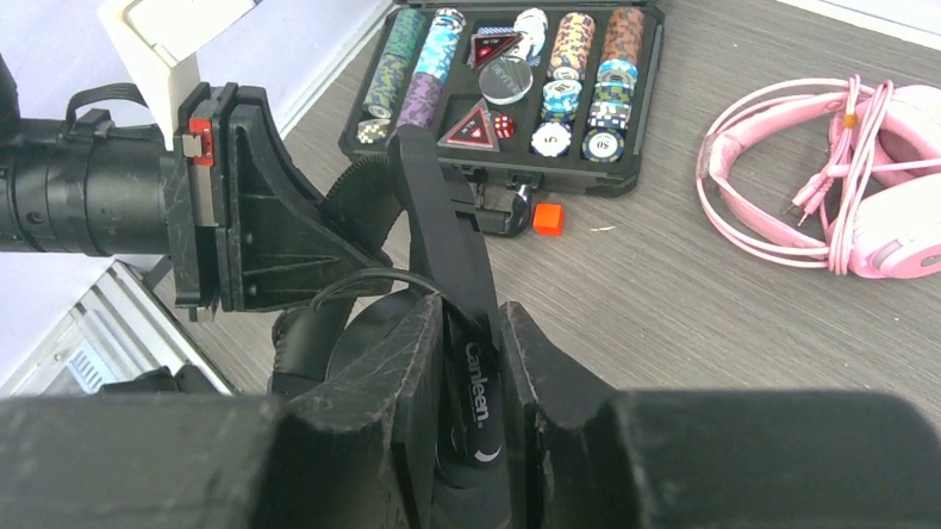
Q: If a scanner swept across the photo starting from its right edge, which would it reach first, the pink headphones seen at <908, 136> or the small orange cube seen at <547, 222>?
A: the pink headphones
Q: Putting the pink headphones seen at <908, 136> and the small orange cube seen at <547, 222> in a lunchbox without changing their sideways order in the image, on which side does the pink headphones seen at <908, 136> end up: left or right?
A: right
